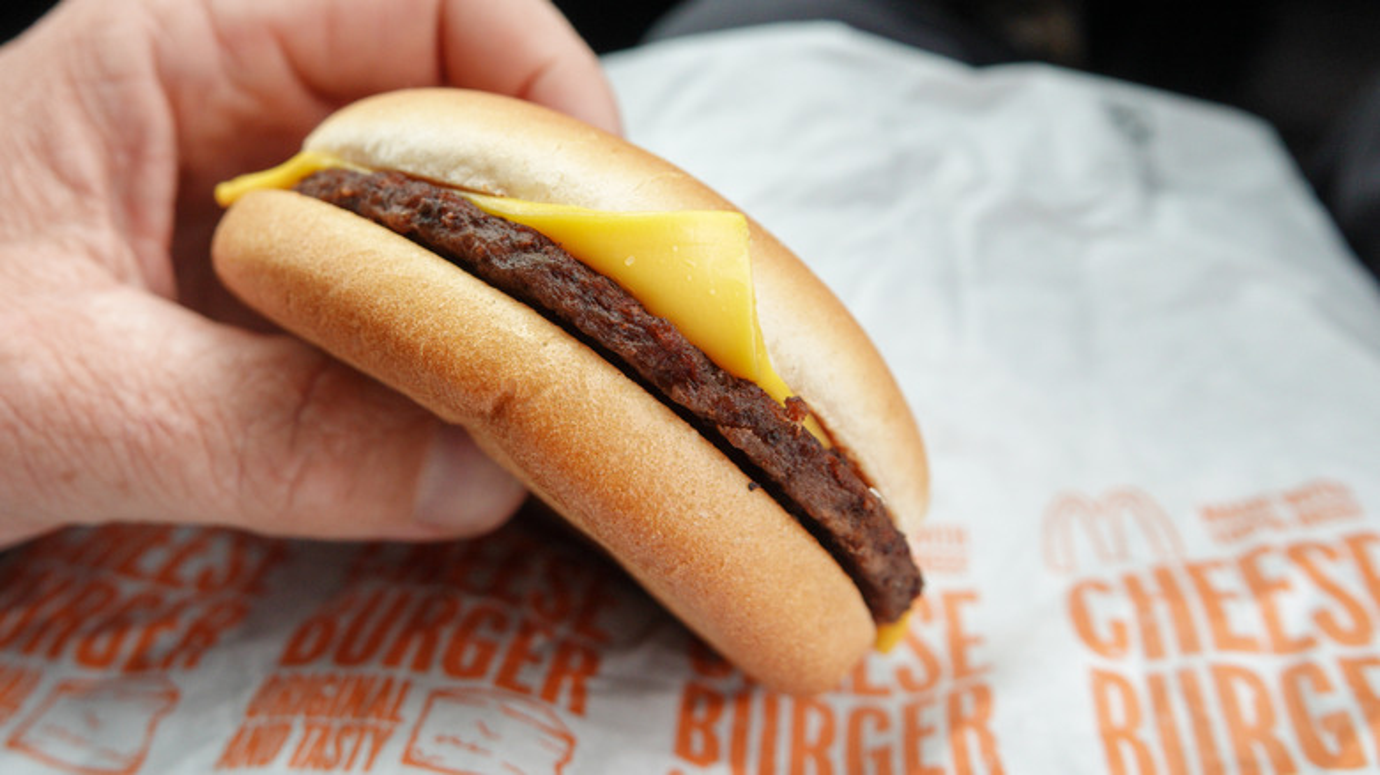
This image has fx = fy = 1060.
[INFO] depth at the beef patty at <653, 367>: 13 cm
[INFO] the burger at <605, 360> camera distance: 13 cm
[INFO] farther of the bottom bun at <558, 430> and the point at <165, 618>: The point at <165, 618>
